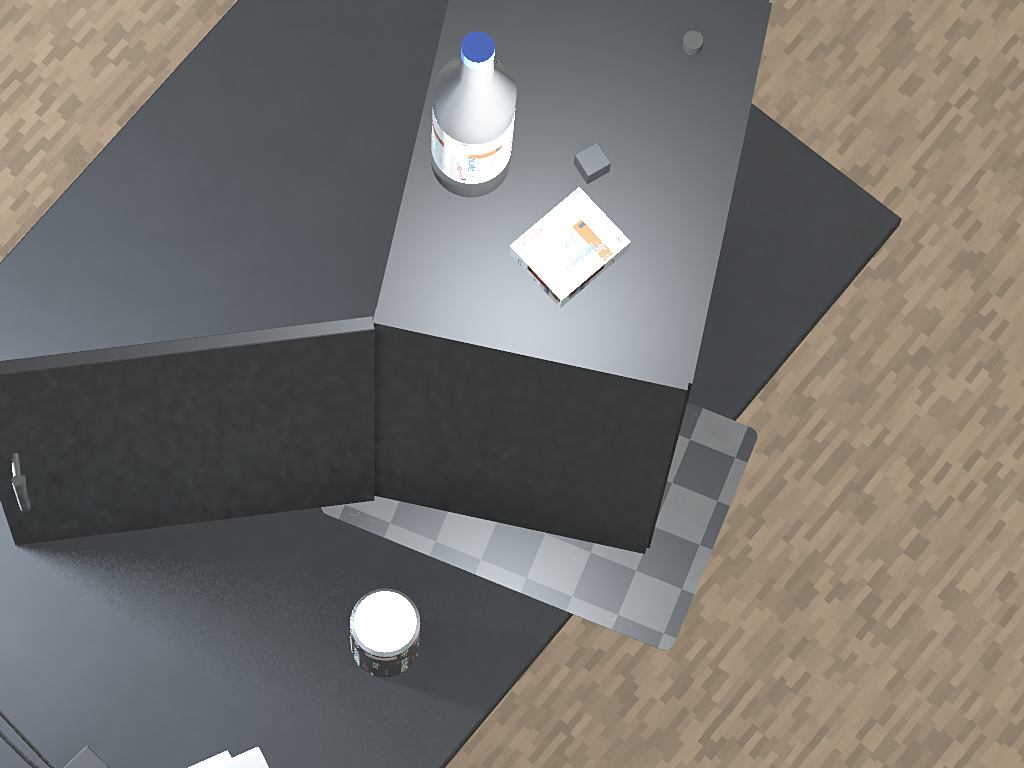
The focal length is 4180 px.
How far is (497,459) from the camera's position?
4316 mm

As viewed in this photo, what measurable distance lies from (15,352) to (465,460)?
56.9 centimetres

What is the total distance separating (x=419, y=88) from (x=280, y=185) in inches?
7.62

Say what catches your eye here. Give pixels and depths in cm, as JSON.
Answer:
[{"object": "cube", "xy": [592, 163], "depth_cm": 397.7}, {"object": "box", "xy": [569, 247], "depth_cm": 395.2}]

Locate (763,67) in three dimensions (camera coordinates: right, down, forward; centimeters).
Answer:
(34.3, -43.1, 570.2)

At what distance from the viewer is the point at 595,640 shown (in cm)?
546.9

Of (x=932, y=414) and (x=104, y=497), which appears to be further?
(x=932, y=414)

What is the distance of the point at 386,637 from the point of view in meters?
4.41

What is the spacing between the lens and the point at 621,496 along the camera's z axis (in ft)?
14.27

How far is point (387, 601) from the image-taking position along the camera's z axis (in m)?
4.42

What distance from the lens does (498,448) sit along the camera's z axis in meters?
4.28

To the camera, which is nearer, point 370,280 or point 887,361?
point 370,280

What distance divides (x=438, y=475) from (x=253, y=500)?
21.1 cm

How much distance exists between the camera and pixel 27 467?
4.24 meters

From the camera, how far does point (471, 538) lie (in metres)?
4.55

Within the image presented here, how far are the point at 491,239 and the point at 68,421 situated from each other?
0.47m

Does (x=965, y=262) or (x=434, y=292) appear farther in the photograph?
(x=965, y=262)

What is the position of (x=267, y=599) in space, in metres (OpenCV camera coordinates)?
(-0.265, 0.233, 4.528)
